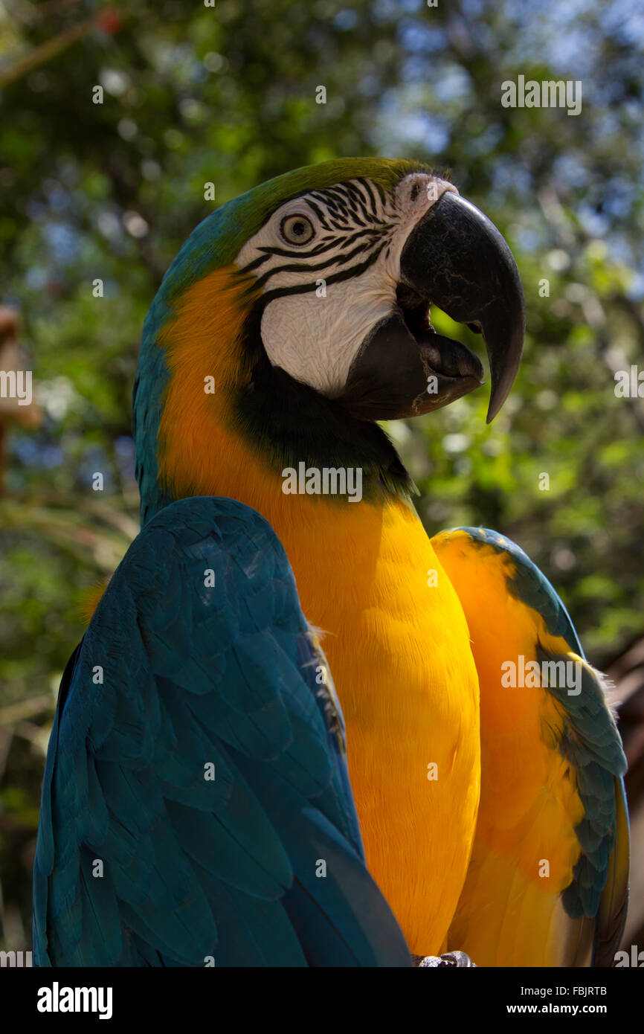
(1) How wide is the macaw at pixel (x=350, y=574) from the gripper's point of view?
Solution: 15.7 cm.
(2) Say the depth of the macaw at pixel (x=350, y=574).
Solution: 38.2 cm.
